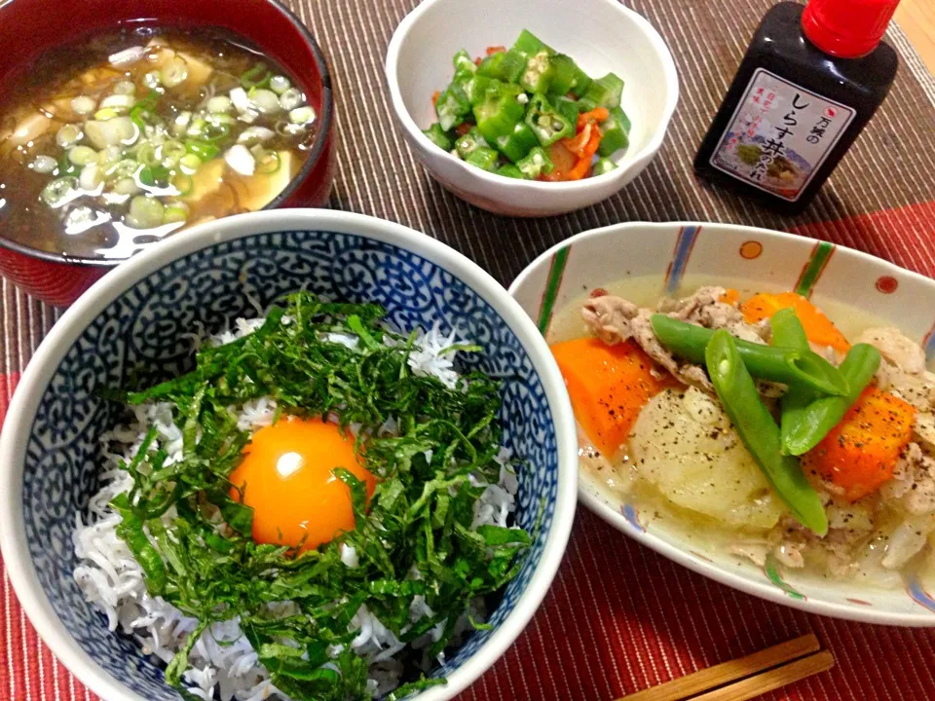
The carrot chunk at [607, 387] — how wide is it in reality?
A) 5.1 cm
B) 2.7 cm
B
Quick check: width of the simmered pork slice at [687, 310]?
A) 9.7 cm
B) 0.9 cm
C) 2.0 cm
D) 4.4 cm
C
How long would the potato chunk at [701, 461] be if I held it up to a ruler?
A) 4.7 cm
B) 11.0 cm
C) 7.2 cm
A
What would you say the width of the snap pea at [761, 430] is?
1.0 cm
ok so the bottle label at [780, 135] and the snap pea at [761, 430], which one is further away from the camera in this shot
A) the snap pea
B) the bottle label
B
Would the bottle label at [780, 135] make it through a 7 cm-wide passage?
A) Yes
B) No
A
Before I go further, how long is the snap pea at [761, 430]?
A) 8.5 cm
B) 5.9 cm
B
